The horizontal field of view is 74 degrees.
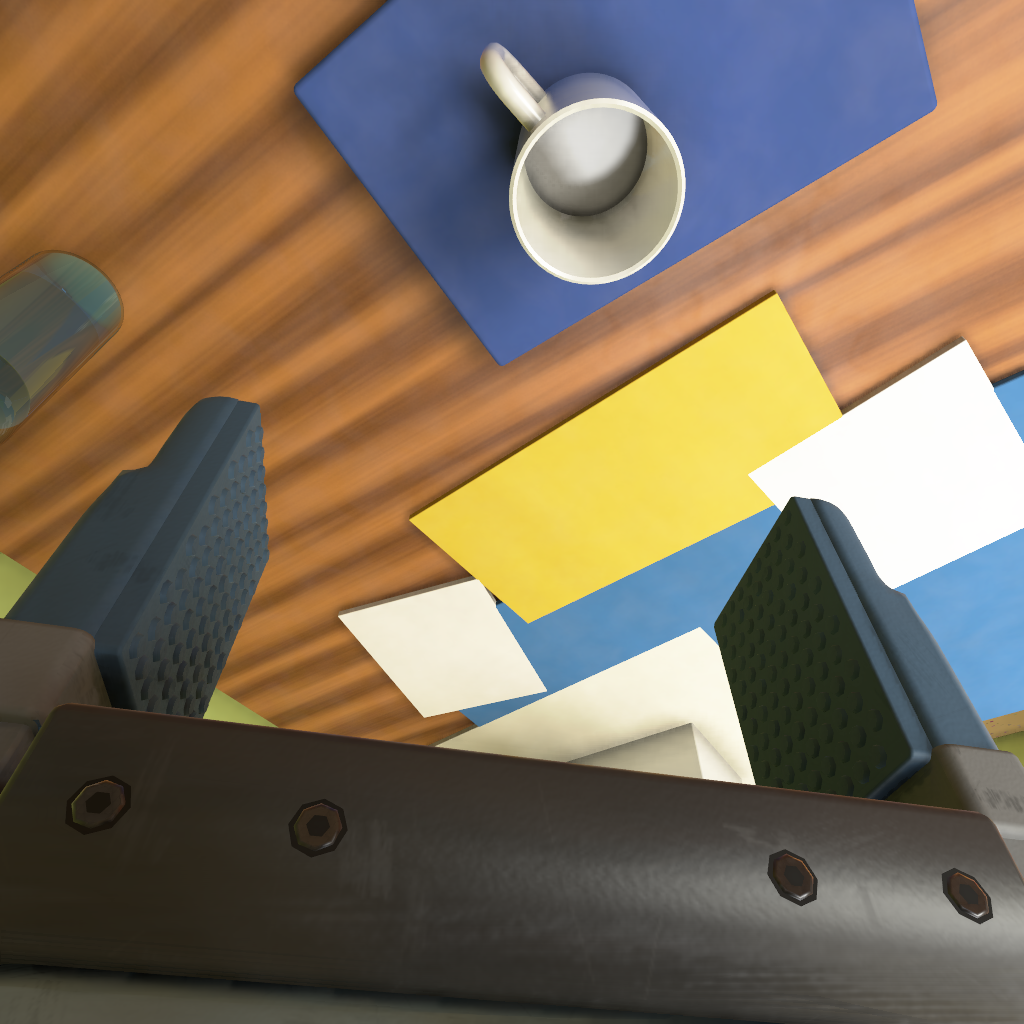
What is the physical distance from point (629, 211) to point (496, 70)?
117 mm

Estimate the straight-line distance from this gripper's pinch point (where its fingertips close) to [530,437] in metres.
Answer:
0.437

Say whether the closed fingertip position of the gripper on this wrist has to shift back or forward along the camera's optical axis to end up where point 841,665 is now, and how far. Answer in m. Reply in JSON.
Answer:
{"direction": "back", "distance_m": 0.029}

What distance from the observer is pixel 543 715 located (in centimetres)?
81.4

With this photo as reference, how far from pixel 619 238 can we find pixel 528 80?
9.2 cm

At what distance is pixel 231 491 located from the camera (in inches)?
4.14

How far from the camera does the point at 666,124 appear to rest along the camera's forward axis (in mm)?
389

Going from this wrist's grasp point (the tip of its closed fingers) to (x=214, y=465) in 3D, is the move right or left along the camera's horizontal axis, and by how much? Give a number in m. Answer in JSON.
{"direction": "left", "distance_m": 0.045}

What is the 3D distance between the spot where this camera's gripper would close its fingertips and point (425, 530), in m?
0.497

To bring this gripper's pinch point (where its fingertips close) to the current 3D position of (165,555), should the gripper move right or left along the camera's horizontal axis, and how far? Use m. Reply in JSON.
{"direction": "left", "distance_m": 0.045}

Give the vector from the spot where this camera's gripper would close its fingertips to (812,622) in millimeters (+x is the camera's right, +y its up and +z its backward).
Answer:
(48, -15, 20)

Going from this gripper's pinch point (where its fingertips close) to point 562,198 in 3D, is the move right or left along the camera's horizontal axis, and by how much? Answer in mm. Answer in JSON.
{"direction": "right", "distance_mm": 30}

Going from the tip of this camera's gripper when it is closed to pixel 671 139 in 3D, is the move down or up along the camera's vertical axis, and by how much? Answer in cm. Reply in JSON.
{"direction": "up", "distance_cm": 17.2}

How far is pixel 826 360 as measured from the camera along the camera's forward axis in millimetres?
512

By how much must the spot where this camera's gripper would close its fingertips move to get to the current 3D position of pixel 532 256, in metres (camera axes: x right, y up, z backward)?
(0.009, 0.132, -0.213)

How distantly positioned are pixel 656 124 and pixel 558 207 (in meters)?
0.116

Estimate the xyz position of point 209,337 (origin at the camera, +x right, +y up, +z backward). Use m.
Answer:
(-0.227, 0.131, -0.509)

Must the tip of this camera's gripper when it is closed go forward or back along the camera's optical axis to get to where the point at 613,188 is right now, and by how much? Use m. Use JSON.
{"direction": "forward", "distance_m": 0.275}

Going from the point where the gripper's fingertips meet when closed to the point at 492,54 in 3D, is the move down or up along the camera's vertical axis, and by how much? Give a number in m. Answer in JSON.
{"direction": "up", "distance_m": 0.211}

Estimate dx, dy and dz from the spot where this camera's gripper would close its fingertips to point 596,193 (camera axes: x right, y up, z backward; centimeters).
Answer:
(5.0, 19.4, -27.7)
